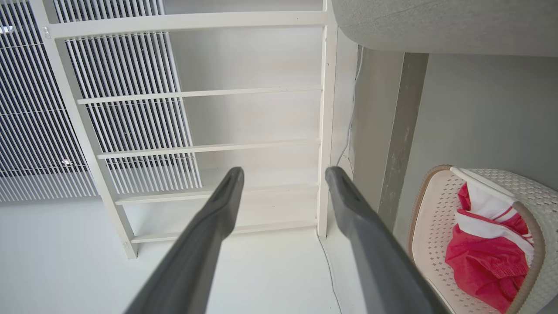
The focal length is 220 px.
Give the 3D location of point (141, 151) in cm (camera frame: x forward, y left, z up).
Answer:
(75.4, 49.2, 1.1)

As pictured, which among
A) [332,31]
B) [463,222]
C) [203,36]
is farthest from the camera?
[203,36]

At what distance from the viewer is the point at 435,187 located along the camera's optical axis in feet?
1.447

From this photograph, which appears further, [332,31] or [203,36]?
[203,36]

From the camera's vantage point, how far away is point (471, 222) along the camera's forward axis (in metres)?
0.396

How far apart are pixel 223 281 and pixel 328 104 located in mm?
816

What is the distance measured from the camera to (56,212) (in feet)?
3.331

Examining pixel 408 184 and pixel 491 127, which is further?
pixel 408 184

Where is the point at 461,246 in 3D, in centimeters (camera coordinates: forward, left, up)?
(41.8, -36.8, -18.5)

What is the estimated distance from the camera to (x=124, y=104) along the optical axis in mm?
735

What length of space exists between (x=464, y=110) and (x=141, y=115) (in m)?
0.976

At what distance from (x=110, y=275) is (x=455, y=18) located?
1328mm

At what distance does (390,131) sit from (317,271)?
65.5 centimetres

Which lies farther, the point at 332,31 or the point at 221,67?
the point at 221,67

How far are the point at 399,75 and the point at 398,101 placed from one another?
0.072 m

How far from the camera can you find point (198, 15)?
615 mm

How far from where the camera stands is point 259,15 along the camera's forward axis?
62.7 centimetres

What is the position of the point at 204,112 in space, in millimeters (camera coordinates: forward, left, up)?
(961, 337, 192)

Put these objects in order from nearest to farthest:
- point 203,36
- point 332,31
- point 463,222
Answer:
point 463,222, point 332,31, point 203,36

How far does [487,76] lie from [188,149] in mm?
830

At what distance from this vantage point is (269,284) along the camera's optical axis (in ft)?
2.899

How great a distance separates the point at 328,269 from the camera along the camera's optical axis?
3.013 feet

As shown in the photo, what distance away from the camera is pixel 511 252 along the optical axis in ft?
1.130
